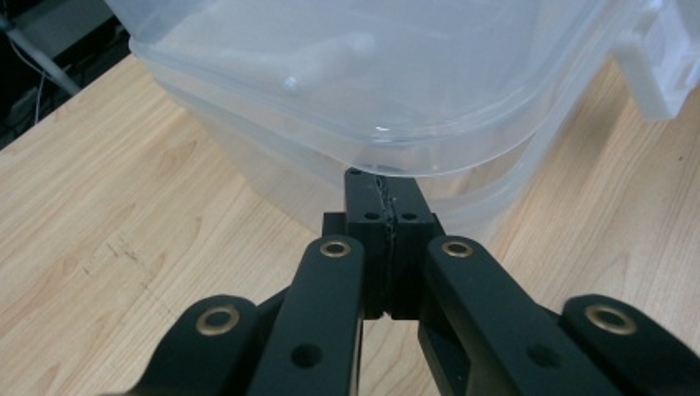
Question: Estimate the distance between the camera and the spot at pixel [502, 226].
Answer: 8 inches

Question: Which is at less depth: the spot at pixel [119, 259] or the spot at pixel [410, 350]?
Answer: the spot at pixel [410, 350]

Question: which is deeper the spot at pixel [690, 195] or the spot at pixel [151, 246]
Answer: the spot at pixel [151, 246]

Question: Estimate the distance between the camera and the spot at pixel [91, 117].
Answer: 13 inches

